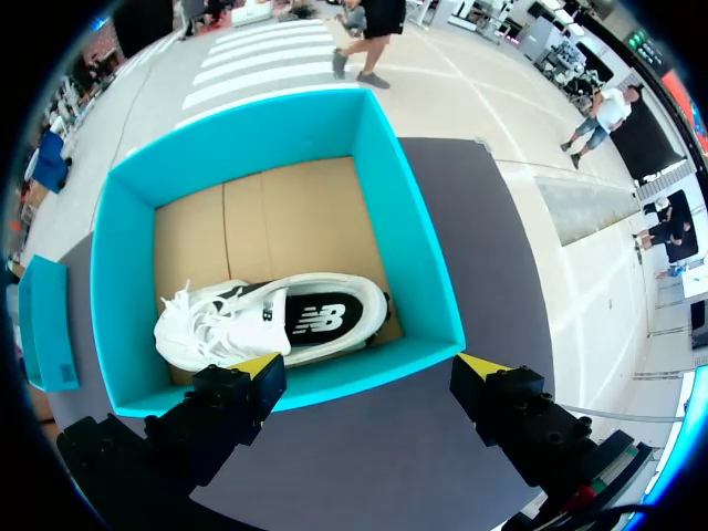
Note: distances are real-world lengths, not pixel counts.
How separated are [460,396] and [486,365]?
0.02 m

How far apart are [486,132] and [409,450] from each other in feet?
7.09

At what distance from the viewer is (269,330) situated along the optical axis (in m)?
0.17

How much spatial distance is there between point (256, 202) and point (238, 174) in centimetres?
5.9

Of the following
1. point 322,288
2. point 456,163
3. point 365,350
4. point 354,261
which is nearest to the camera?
point 322,288

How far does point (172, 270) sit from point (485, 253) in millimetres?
505

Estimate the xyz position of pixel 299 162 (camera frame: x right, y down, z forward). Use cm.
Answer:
(-10.8, -17.0, 31.9)

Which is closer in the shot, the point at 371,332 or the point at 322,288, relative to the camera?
the point at 371,332

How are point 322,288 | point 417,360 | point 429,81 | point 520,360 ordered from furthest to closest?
1. point 429,81
2. point 520,360
3. point 322,288
4. point 417,360

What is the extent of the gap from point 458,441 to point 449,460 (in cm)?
4.0

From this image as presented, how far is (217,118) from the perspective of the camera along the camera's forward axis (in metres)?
0.18

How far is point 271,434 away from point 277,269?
0.23 metres

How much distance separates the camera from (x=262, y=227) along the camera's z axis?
29.5 cm

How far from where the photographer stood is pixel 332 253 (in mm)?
307

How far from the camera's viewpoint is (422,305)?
0.754 feet

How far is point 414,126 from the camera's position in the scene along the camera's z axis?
4.577ft

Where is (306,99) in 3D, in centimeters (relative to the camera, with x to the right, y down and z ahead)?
(-7.1, -19.6, 20.4)

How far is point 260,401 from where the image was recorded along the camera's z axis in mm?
77

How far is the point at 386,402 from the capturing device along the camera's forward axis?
0.28 meters

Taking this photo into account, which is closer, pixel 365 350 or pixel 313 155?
pixel 365 350

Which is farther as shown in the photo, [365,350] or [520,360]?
[520,360]

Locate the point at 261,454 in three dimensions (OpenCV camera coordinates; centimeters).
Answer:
(-15.6, 26.4, 23.4)

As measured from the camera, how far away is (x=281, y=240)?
297 millimetres
